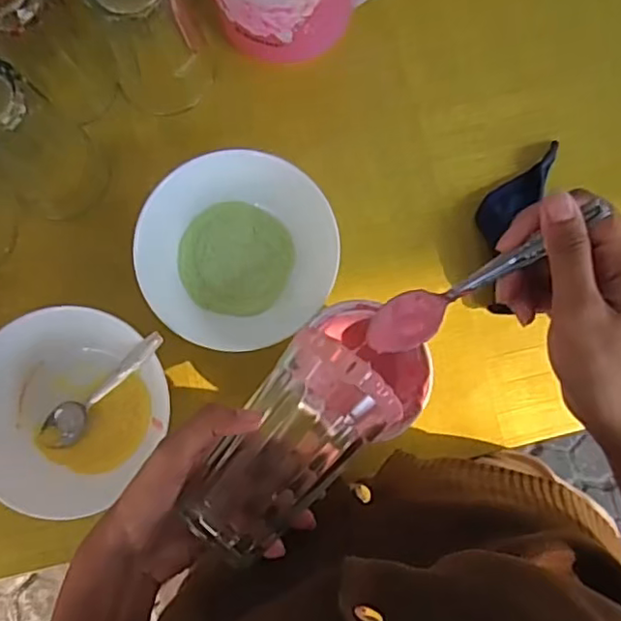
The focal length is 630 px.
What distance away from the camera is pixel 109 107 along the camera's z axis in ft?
1.715

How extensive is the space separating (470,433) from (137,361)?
259 millimetres

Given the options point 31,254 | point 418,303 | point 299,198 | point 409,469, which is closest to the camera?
point 418,303

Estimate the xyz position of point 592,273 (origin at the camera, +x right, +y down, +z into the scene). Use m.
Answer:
(0.130, -0.017, 0.287)

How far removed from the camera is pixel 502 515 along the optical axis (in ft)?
1.179

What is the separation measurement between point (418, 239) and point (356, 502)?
220 mm

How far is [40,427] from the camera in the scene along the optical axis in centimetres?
48.2

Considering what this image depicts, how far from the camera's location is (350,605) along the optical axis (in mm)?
249

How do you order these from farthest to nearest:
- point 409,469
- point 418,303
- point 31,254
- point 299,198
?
1. point 31,254
2. point 299,198
3. point 409,469
4. point 418,303

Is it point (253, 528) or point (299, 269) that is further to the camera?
point (299, 269)

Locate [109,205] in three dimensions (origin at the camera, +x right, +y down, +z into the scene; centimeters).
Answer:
(-16.4, -8.6, 51.5)

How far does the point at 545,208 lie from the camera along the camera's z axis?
0.297 m

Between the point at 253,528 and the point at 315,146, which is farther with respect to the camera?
the point at 315,146

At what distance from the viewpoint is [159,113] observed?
521mm

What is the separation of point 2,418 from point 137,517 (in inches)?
7.44

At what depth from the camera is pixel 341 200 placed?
1.676 ft

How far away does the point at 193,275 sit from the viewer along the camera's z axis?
492 mm

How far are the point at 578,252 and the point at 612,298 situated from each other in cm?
2.7

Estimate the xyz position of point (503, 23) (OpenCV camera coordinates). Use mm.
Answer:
(164, -243, 533)

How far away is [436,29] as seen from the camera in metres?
0.532

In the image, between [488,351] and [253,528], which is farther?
[488,351]

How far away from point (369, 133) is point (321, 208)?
0.108 meters

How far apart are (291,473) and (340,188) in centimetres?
25.2
